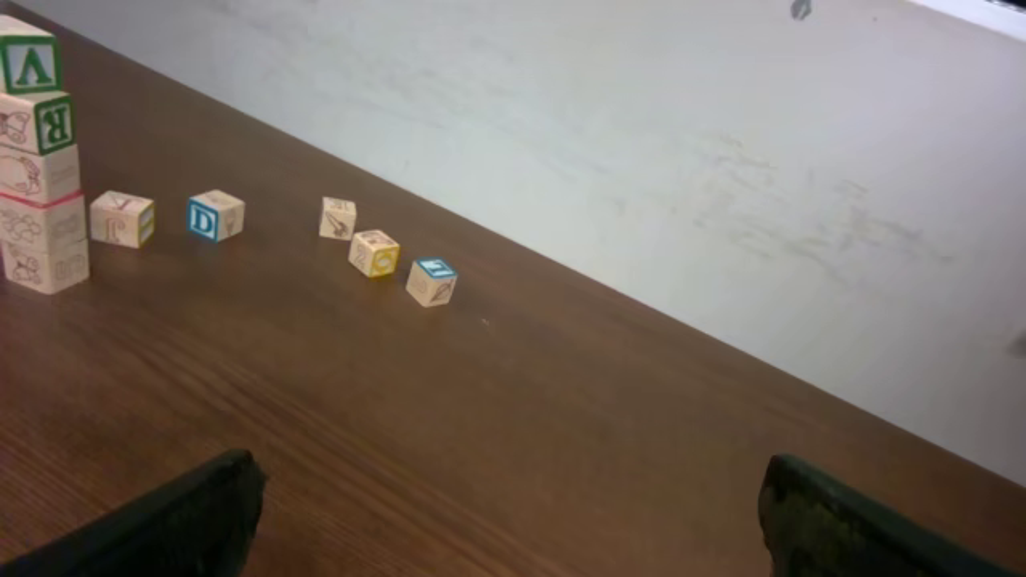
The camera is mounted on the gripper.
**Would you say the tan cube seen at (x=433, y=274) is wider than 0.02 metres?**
Yes

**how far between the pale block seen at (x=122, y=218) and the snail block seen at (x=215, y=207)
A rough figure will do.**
About 0.06 metres

